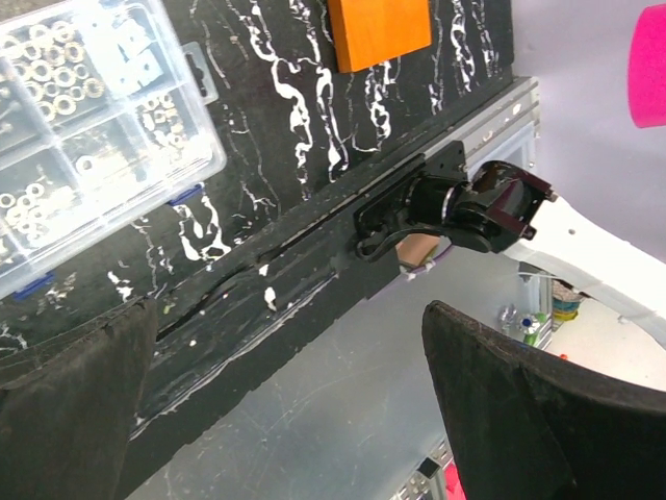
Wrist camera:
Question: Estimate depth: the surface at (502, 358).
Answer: 10cm

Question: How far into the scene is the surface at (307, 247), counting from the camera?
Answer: 48cm

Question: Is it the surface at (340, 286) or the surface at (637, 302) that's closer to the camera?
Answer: The surface at (637, 302)

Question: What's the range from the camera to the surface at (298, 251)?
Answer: 47cm

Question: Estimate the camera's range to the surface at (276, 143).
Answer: 42cm

